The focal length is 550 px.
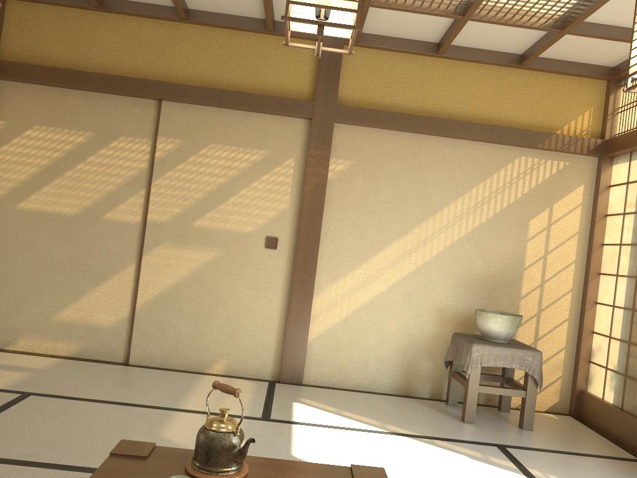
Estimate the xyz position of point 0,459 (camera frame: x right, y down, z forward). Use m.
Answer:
(-1.47, 1.02, 2.55)

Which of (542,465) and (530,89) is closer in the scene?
(542,465)

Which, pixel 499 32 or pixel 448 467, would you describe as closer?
pixel 448 467

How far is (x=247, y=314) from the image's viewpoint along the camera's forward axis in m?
4.66

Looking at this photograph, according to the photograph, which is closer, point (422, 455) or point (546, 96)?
point (422, 455)

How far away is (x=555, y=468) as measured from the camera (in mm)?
3331

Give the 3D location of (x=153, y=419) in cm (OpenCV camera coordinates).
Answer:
(-100, 109, 334)

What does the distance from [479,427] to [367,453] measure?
1.19 m

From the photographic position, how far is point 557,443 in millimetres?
3843

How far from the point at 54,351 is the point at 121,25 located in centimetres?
278

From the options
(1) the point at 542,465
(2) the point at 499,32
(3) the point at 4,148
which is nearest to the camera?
(1) the point at 542,465

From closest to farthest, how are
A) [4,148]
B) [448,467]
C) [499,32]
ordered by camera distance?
1. [448,467]
2. [499,32]
3. [4,148]

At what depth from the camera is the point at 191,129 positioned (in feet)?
15.3

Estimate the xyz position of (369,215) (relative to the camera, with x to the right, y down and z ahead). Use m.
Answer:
(0.44, -0.20, 4.70)

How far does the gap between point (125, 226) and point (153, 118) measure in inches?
37.3

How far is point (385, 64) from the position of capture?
186 inches

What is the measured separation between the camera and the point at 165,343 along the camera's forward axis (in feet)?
15.2

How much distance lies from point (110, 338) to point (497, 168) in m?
3.60

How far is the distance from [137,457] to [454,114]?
12.5 feet

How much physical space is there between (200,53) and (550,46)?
2.88 m

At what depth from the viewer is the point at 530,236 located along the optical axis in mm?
4750

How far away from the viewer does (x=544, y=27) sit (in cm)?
394

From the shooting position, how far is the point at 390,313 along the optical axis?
470 centimetres
